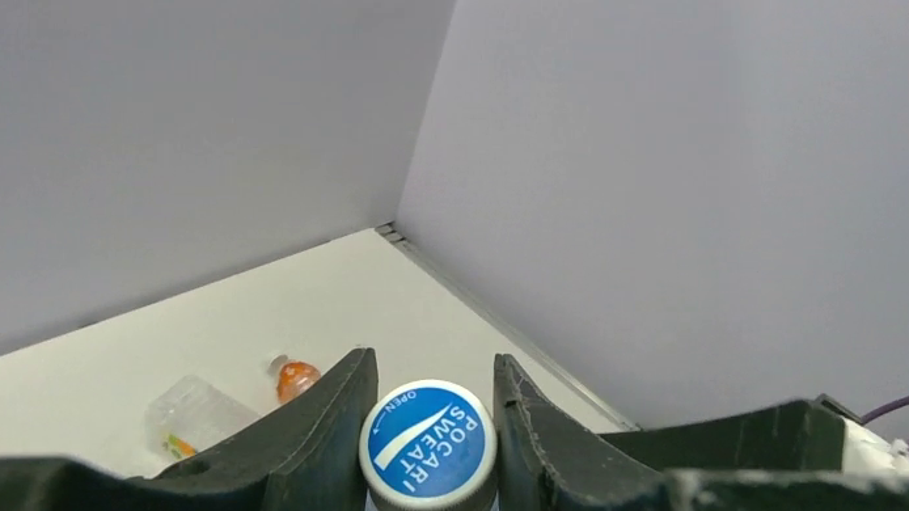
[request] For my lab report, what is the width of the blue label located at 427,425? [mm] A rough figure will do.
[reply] 23
